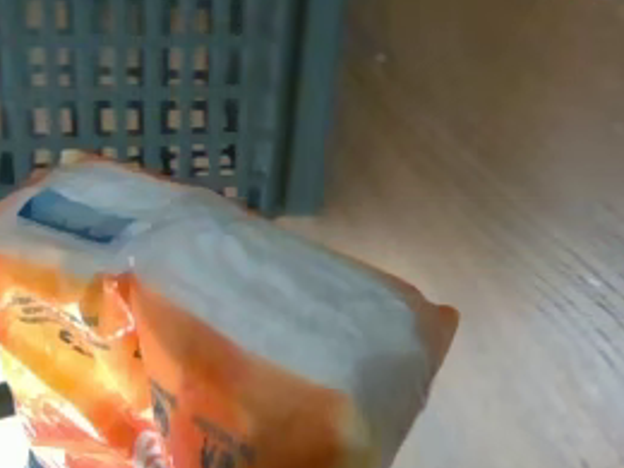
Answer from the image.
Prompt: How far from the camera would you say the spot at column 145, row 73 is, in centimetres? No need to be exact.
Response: 52 cm.

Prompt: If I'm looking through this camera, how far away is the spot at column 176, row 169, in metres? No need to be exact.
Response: 0.57 m from the camera.

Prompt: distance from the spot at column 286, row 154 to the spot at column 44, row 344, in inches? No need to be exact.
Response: The distance is about 20 in.

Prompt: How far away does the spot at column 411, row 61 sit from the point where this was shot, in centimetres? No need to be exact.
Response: Looks like 43 cm.

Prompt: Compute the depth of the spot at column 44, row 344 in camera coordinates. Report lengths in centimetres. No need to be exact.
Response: 10 cm from the camera.

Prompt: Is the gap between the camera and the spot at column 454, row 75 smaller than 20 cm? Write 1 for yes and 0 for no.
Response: 0

